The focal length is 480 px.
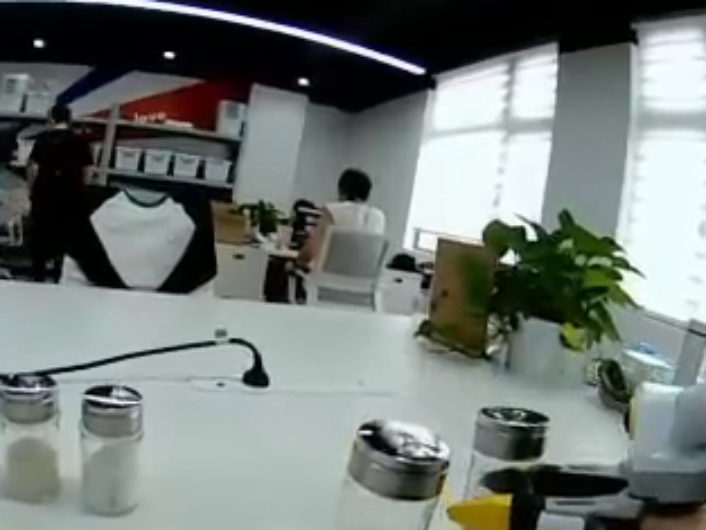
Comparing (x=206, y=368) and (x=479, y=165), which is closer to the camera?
(x=206, y=368)

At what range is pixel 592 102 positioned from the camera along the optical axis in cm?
266.8

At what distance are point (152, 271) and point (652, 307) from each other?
242.1cm

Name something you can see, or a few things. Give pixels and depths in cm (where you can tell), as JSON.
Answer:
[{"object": "potted plant", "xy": [560, 285], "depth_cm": 89.7}, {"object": "black cable", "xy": [86, 364]}]

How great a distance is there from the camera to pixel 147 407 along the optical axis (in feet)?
1.520

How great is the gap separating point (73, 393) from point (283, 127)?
5.112 meters

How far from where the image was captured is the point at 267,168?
516.8 centimetres

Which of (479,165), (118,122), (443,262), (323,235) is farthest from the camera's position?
(118,122)

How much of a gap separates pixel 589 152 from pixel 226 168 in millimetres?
3673

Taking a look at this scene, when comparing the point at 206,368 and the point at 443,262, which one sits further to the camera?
the point at 443,262

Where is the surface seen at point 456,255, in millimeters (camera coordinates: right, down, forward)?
(244, -25, 1100)

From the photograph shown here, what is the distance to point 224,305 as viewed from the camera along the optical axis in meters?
1.071

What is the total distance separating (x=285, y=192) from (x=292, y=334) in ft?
14.738

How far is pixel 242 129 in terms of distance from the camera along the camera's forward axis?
504.1cm

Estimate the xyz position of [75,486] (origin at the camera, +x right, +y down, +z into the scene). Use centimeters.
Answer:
(-21.1, 16.6, 28.8)

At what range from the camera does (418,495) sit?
215 millimetres

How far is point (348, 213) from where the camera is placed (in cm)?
292.2

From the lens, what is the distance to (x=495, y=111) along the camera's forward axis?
364.4cm
